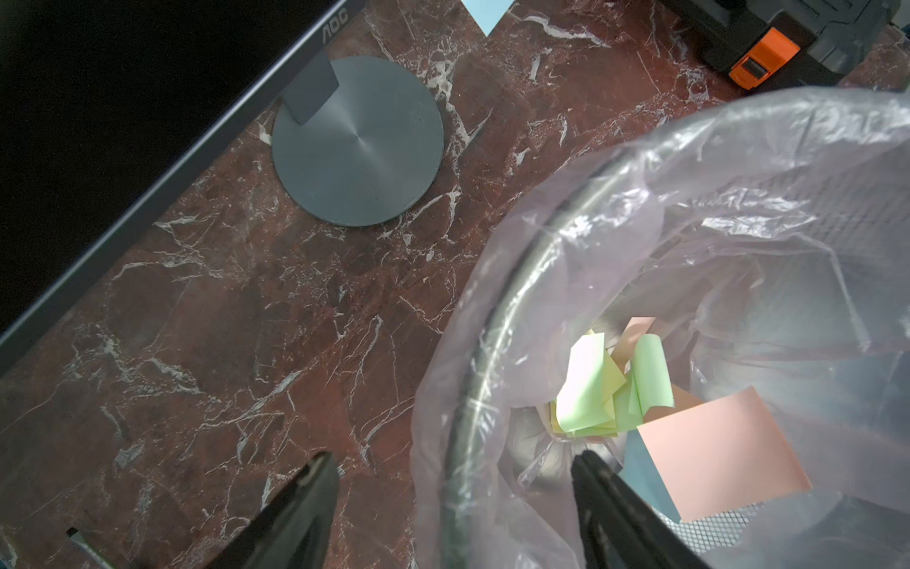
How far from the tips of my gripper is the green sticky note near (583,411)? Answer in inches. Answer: 7.8 inches
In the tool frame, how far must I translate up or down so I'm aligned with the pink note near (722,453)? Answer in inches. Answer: Down: 3.5 inches
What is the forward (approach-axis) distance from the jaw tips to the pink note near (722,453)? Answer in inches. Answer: 2.7 inches
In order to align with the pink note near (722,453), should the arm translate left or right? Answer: Right
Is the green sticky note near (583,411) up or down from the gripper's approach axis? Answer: Down
